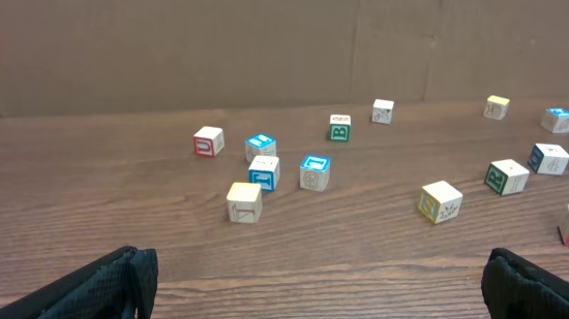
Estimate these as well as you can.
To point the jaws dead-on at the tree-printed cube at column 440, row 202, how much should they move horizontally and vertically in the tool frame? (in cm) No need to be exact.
right 14, then down 13
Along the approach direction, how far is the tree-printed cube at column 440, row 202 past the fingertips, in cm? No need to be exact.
21
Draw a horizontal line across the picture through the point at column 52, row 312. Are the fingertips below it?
no
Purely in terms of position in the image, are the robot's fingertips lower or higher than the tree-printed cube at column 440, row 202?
lower
